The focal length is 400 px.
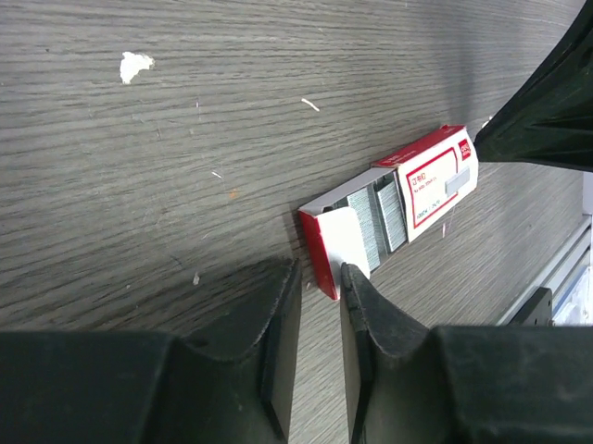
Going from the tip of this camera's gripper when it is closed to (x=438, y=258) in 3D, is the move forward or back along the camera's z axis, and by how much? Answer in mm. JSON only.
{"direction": "forward", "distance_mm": 82}

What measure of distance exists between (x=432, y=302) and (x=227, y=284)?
5.59 inches

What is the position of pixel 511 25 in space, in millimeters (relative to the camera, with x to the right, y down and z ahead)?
(156, -142, 277)

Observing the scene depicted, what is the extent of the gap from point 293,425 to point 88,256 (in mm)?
105

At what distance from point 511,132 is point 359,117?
89 mm

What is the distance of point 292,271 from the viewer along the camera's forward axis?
134mm

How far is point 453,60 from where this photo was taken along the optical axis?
0.224m

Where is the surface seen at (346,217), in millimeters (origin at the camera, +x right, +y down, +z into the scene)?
(19, -2, 150)

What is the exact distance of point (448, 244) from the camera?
0.238 m

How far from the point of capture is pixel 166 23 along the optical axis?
0.114 m

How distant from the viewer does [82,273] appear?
105mm

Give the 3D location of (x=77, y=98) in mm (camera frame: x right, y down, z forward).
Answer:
(-53, -30, 101)

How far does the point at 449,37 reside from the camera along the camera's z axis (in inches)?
8.60

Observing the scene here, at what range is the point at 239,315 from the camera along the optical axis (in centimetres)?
9.3

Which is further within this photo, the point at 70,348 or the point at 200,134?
the point at 200,134

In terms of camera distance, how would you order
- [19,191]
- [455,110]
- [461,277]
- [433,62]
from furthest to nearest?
[461,277] → [455,110] → [433,62] → [19,191]

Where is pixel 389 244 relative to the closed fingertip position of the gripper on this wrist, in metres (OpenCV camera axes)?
(0.032, -0.009, 0.022)

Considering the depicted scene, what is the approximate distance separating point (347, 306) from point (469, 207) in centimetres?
18.5

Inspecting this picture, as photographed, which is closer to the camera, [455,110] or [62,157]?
[62,157]

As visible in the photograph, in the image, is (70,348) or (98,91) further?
(98,91)

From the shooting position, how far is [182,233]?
0.402 ft

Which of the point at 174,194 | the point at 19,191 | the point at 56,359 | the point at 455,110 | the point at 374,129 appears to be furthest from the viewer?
the point at 455,110

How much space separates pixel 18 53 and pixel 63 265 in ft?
0.163

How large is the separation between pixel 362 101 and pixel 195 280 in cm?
10.4

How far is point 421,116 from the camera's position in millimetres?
206

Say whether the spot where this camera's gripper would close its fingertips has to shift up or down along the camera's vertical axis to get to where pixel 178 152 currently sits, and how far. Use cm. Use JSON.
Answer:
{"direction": "up", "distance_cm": 3.9}

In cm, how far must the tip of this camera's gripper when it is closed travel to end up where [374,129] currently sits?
7.4
